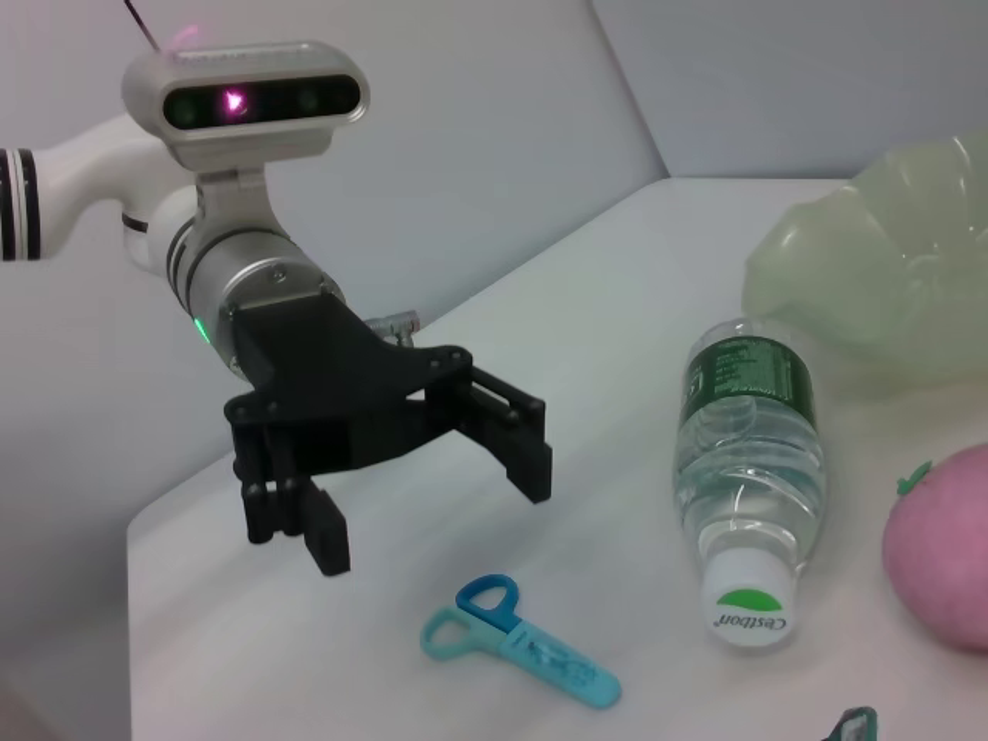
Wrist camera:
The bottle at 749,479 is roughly 5.7 cm across.
